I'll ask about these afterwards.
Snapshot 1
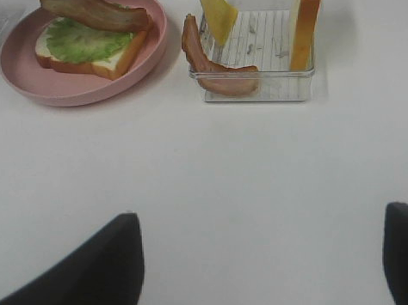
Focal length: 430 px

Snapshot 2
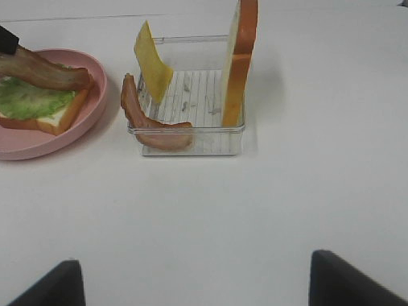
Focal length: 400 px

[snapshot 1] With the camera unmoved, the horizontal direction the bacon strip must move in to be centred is right.
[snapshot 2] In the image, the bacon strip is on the left.
